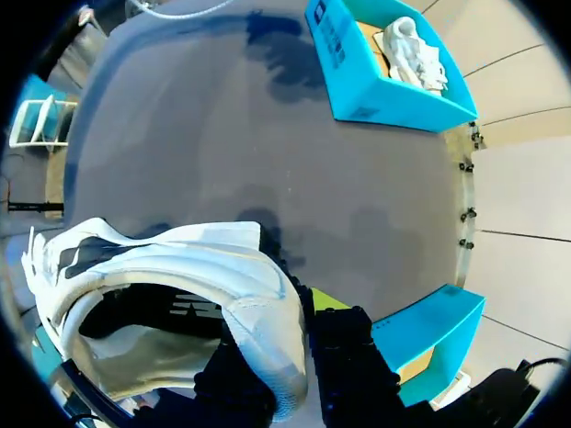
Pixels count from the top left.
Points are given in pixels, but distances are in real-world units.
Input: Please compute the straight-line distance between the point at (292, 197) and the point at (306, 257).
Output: 0.098m
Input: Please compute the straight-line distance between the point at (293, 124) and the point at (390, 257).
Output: 0.303m
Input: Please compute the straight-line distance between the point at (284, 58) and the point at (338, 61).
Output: 0.118m
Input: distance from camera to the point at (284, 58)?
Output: 0.290m
